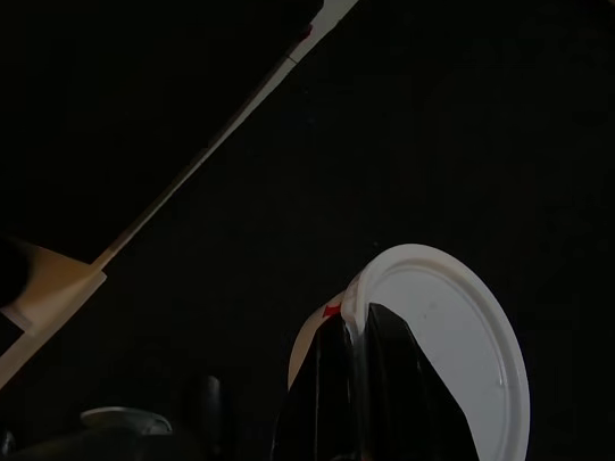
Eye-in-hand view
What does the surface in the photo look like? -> A very dark, nearly black surface
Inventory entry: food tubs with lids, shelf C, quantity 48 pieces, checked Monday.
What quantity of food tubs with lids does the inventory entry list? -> 48 pieces
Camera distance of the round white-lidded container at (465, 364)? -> 133 millimeters
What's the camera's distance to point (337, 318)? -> 100 millimeters
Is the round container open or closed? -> It is closed, with its lid on.
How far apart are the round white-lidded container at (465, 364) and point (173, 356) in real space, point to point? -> 594 millimeters
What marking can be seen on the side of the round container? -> A small red marking
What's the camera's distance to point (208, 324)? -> 668 millimeters
